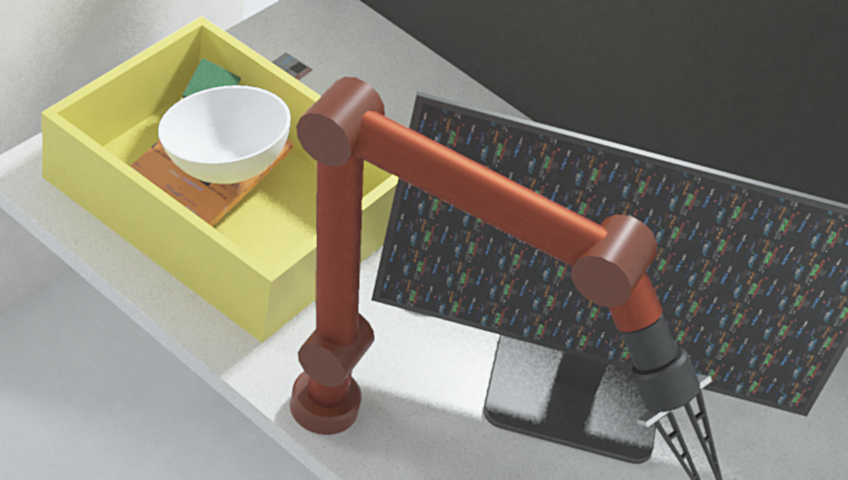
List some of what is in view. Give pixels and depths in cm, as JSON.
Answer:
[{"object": "bowl", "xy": [225, 133], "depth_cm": 213.1}]

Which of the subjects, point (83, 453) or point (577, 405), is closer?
point (577, 405)

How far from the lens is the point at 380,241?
2.14 m

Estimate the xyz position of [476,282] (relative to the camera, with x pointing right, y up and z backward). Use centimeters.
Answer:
(6.4, -5.2, -191.1)

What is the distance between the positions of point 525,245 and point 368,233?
0.30 m

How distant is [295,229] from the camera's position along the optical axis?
214.0 cm

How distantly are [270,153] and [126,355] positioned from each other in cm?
81.5

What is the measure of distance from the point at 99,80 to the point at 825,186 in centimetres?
97.3

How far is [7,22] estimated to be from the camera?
7.471 ft

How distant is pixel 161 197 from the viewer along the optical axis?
1979 mm

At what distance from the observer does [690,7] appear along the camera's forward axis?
207.5cm

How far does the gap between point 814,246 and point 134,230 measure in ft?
2.84

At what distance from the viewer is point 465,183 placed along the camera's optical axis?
5.227ft

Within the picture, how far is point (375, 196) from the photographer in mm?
2043

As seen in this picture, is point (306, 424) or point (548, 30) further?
point (548, 30)

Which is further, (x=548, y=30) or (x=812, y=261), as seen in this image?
(x=548, y=30)

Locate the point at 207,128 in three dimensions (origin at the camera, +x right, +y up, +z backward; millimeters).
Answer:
(-292, 151, -2126)

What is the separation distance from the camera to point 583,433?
6.487 feet
